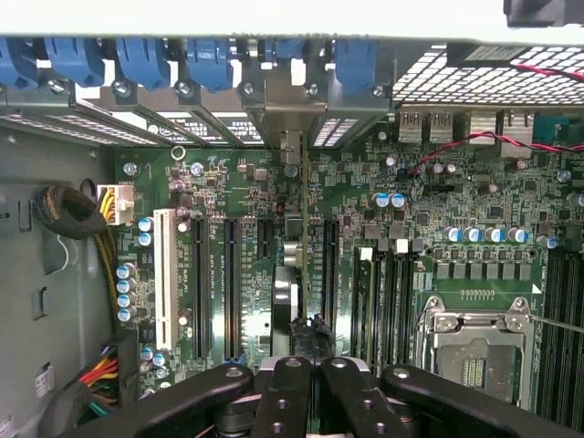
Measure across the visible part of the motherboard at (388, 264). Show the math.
Physical size: about 27.3 cm
Endpoints: (119, 253), (546, 271)
Size in the image = sqrt((546 - 119)^2 + (271 - 253)^2) = 427 px
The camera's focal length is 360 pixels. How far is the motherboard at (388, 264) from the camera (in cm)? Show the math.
Distance from the camera = focal length * physical size / size in the image = 360 * 27.3 / 427 = 23.0 cm
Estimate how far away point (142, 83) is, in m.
0.106
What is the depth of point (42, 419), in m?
0.171
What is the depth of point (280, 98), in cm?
11.4
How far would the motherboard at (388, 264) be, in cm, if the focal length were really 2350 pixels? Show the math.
Distance from the camera = focal length * physical size / size in the image = 2350 * 27.3 / 427 = 150.2 cm
